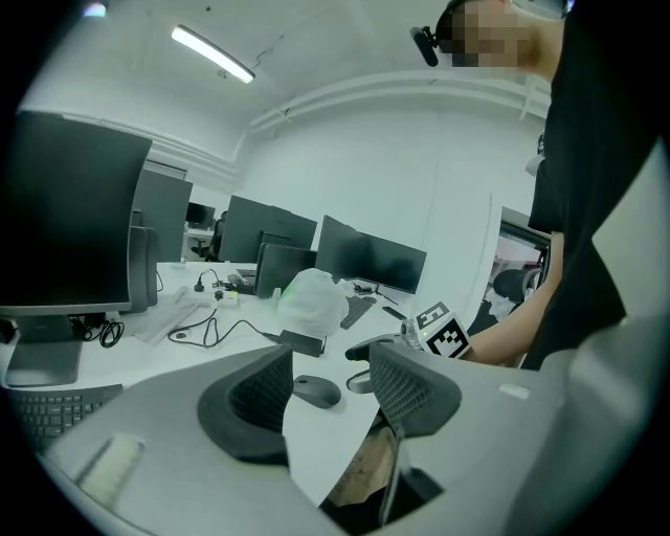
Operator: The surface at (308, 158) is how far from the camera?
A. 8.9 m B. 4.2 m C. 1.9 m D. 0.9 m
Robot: C. 1.9 m
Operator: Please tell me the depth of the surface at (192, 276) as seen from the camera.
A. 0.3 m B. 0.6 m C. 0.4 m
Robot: B. 0.6 m
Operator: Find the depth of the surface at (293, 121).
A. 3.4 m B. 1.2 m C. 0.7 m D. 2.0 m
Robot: D. 2.0 m
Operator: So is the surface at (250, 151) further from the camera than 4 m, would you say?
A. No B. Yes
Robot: A. No
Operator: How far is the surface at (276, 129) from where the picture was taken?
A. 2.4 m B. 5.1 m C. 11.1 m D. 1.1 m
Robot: A. 2.4 m
